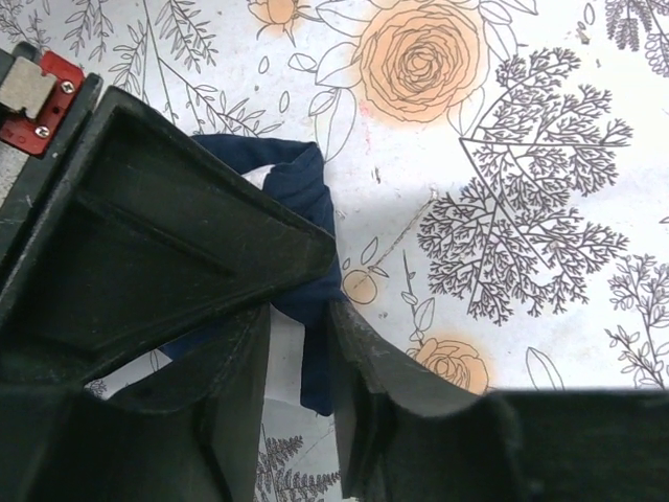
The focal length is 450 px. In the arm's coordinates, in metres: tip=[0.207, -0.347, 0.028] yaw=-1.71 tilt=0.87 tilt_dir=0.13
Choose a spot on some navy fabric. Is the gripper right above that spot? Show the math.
Navy fabric: pixel (295, 185)
Going straight down, the gripper lands at: (302, 310)
Error right in the picture ≈ -0.001 m
Error up in the picture ≈ 0.041 m
Picture right, in the arm's axes = (cos(yaw), sin(yaw)) = (cos(-1.71), sin(-1.71)) = (-0.139, -0.990)
Picture up, in the arm's axes = (-sin(yaw), cos(yaw)) = (0.990, -0.139)
Move = error right × picture right + error up × picture up = -0.001 × (-0.139, -0.990) + 0.041 × (0.990, -0.139) = (0.041, -0.005) m
Goal = tip + move = (0.207, -0.347) + (0.041, -0.005) = (0.248, -0.352) m
Distance to move = √(0.041² + (-0.005)²) = 0.041 m
Lined up (within 0.02 m)? 0.041 ≥ 0.02, so no
